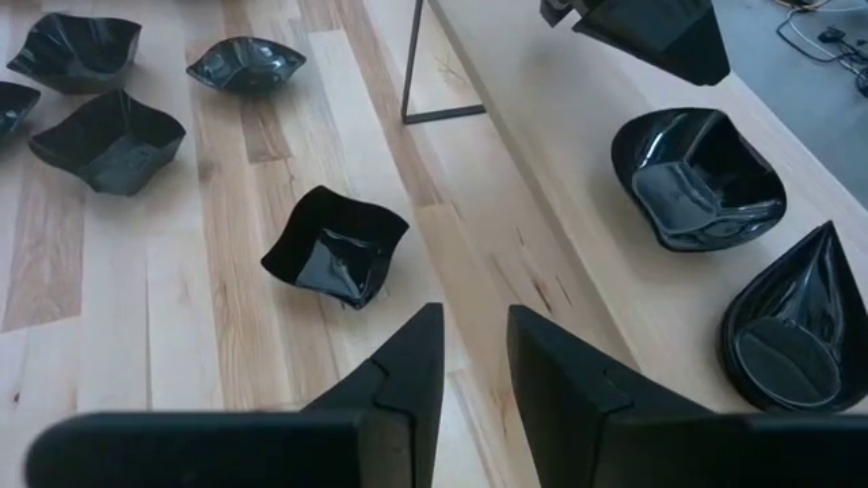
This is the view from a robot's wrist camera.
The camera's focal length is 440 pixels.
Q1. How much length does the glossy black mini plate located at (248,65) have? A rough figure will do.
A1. 10 cm

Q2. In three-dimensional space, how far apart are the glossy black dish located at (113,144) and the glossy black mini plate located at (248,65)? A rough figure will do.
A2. 14 cm

